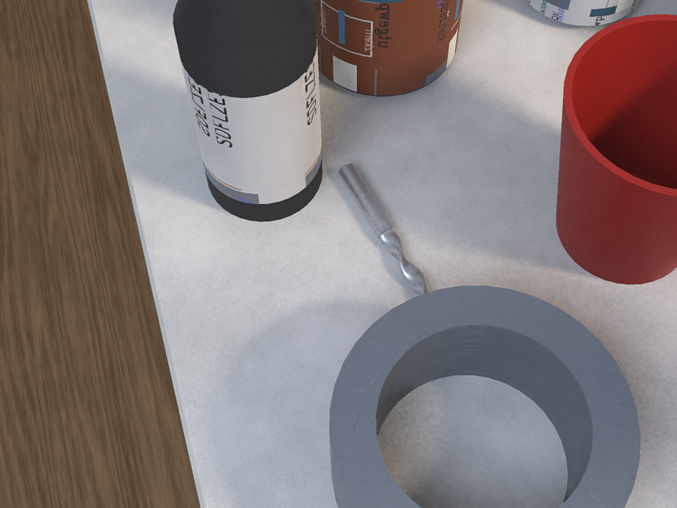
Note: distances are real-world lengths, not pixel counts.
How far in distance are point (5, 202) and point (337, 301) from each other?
112.2cm

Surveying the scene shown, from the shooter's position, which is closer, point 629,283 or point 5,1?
point 629,283

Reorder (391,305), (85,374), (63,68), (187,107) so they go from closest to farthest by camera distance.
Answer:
(391,305), (187,107), (85,374), (63,68)

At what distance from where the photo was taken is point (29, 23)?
161.7 centimetres

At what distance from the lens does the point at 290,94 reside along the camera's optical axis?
0.39 metres

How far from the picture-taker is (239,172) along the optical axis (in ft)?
1.40

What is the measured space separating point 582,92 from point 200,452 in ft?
0.68

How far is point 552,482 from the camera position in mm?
400

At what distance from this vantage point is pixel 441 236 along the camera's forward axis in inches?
17.90

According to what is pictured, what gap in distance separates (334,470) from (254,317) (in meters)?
0.10

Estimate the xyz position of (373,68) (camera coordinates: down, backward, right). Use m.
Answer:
(-0.085, -0.471, 0.016)

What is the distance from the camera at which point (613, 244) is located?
16.13 inches

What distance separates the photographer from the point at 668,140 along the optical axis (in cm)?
44.3

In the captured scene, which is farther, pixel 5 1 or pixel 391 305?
pixel 5 1

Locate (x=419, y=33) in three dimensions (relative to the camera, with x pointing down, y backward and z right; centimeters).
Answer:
(-9.7, -45.4, 3.6)

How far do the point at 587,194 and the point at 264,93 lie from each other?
0.420 feet

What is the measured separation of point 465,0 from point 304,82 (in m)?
0.17

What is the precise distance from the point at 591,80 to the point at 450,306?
4.29 inches

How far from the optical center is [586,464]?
35.9cm

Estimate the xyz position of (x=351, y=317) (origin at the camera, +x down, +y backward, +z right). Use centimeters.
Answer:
(2.7, -43.6, 0.6)

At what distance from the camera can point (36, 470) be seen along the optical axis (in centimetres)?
126.4

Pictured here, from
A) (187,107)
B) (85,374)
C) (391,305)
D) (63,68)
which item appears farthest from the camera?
(63,68)
